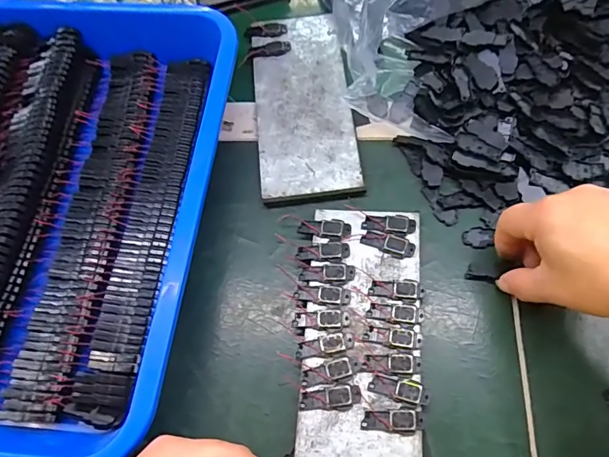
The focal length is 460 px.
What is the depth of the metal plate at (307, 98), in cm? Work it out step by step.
Endpoints: (289, 18), (310, 198)
Physical span ≈ 15.3 cm
Apparent span = sqrt((310 - 289)^2 + (198 - 18)^2) = 181 px
Depth = focal length * physical span / apparent span = 460 * 15.3 / 181 = 38.9 cm
